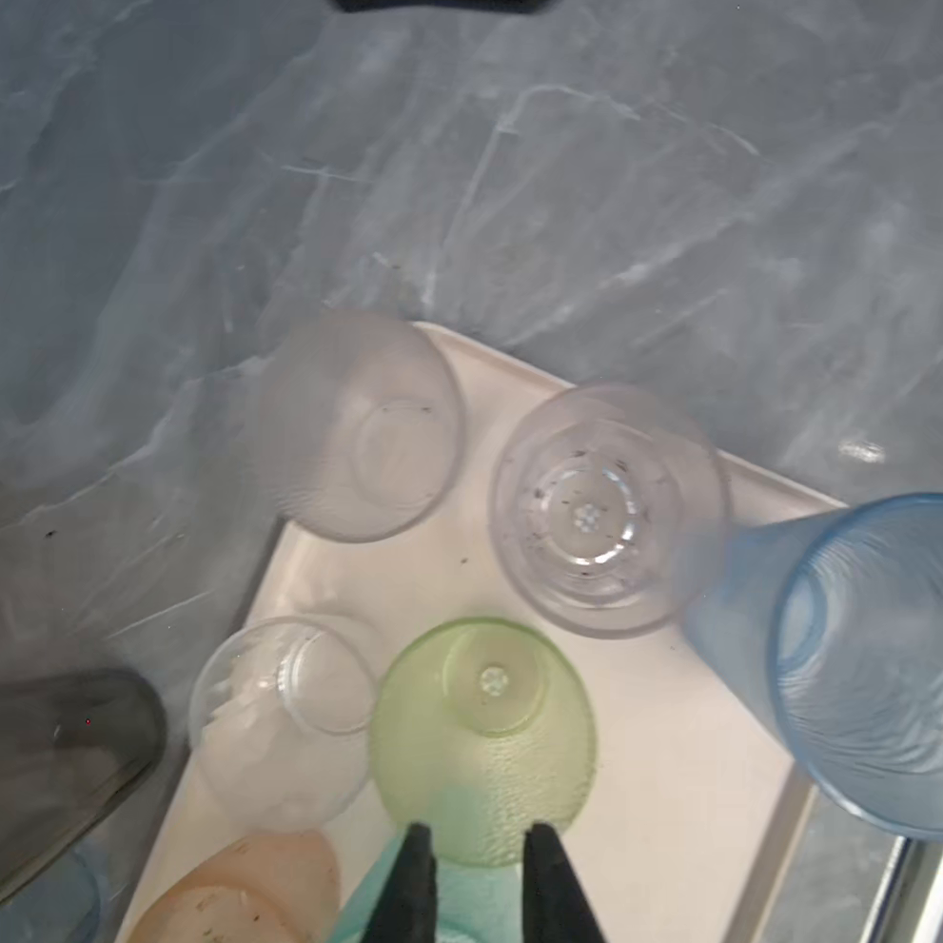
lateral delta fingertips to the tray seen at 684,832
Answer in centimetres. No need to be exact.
Looks like 10 centimeters to the right.
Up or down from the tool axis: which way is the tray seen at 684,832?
Go down.
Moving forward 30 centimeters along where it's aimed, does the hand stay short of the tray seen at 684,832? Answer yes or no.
No
